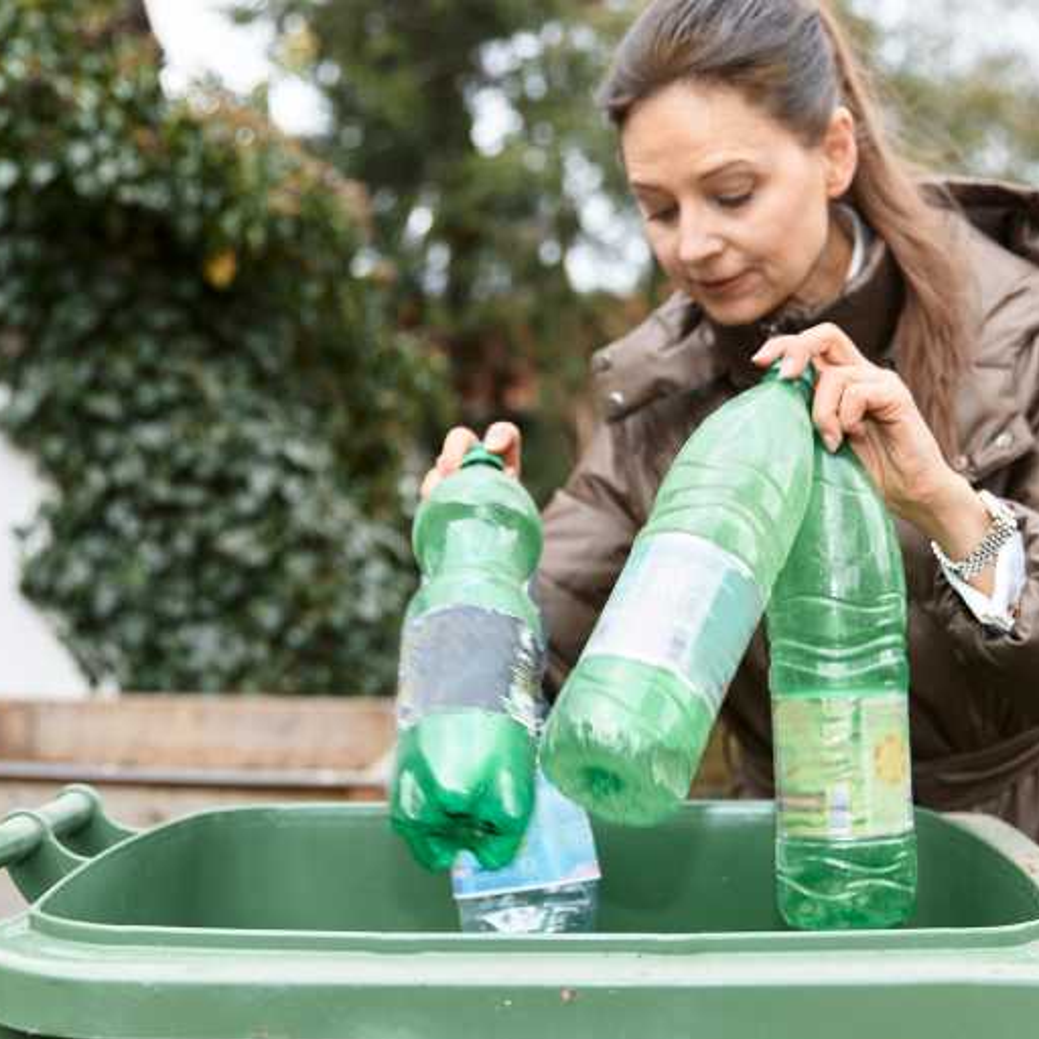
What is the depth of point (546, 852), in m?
1.530
